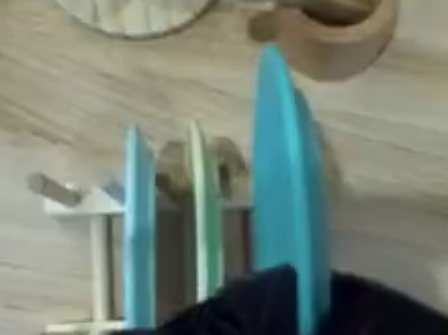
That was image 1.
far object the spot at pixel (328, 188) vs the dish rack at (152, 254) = the spot at pixel (328, 188)
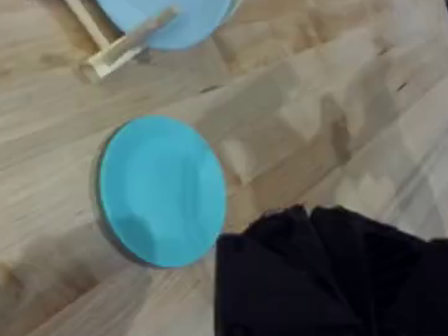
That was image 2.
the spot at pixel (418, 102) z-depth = 72.3 centimetres
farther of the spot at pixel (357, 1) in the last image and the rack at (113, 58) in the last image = the spot at pixel (357, 1) in the last image
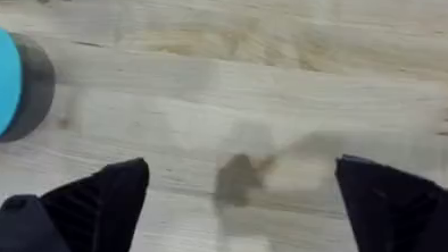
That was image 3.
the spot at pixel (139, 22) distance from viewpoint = 42.7 centimetres
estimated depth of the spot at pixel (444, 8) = 38.8 centimetres
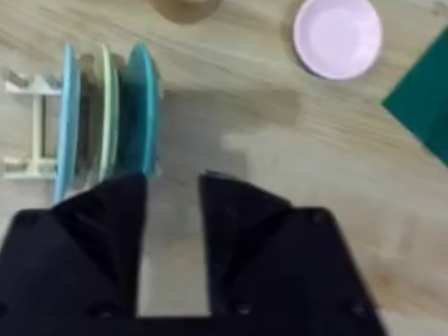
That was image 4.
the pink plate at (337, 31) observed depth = 41.3 centimetres
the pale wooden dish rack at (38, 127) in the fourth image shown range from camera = 35.7 centimetres
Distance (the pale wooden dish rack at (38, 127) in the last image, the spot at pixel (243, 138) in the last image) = 17.2 centimetres
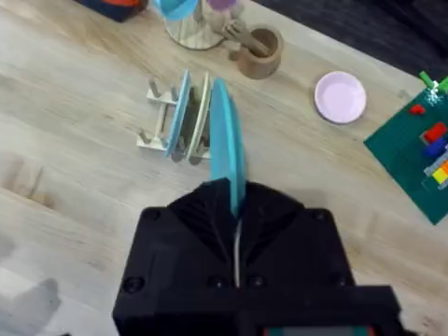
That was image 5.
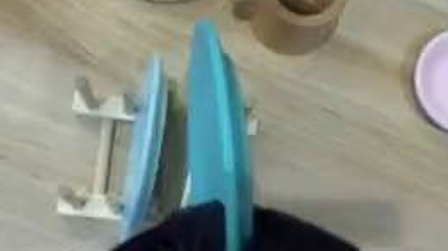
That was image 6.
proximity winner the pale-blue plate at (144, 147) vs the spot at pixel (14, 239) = the pale-blue plate at (144, 147)
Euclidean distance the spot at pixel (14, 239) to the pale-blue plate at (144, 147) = 15.3 centimetres
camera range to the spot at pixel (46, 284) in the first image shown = 38.0 centimetres
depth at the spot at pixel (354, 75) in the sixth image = 46.4 centimetres
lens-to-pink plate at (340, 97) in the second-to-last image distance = 50.6 centimetres
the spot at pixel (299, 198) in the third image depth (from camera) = 38.9 centimetres
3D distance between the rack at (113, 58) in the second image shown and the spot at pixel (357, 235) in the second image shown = 21.2 centimetres
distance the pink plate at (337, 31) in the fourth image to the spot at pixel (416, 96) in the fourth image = 9.5 centimetres
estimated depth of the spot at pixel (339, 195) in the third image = 38.5 centimetres
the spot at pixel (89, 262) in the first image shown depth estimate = 38.1 centimetres
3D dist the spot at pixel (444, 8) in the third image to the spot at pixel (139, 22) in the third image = 29.5 centimetres
